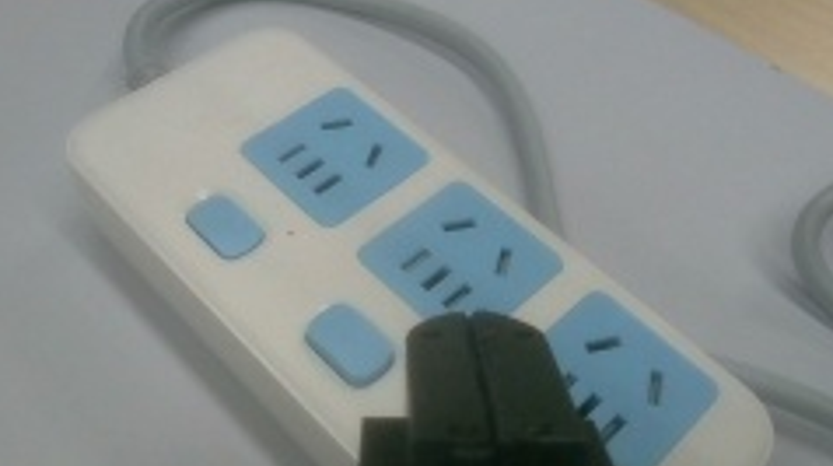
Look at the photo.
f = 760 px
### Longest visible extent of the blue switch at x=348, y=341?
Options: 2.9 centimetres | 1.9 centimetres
1.9 centimetres

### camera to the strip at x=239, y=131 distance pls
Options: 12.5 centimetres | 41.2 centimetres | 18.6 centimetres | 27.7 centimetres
18.6 centimetres

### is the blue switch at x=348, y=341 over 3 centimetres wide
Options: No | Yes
No

